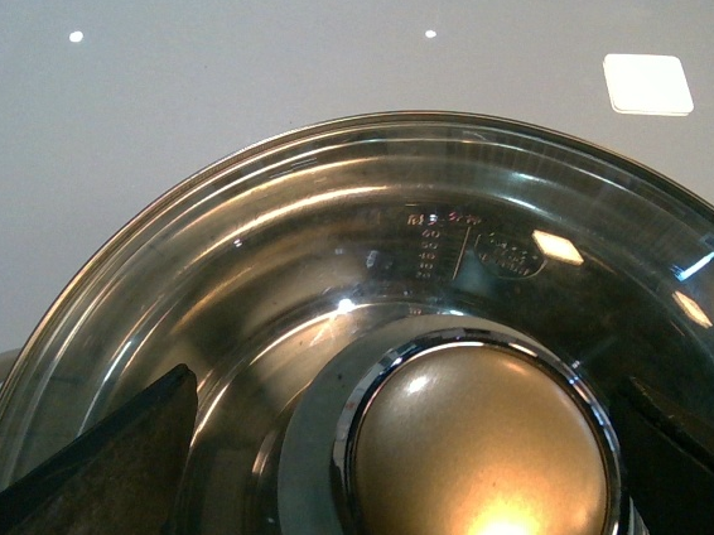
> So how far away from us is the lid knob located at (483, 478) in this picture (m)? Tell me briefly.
Somewhere near 0.074 m.
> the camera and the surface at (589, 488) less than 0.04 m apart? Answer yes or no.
no
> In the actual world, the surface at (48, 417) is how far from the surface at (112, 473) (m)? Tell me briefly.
~0.078 m
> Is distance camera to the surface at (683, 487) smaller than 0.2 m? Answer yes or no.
yes
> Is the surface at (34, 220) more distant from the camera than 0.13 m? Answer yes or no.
yes
